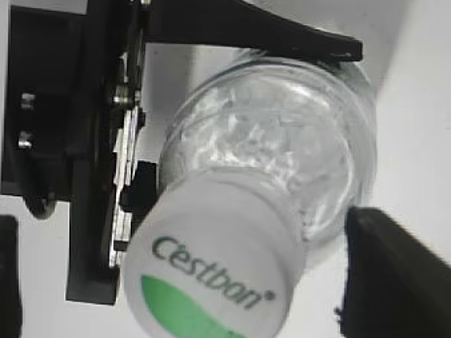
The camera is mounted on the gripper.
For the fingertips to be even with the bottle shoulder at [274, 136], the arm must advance 2.0 inches.
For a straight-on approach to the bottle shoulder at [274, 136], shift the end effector 1.0 inches to the right and 0.1 inches up.
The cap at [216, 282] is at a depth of 4.6 inches.
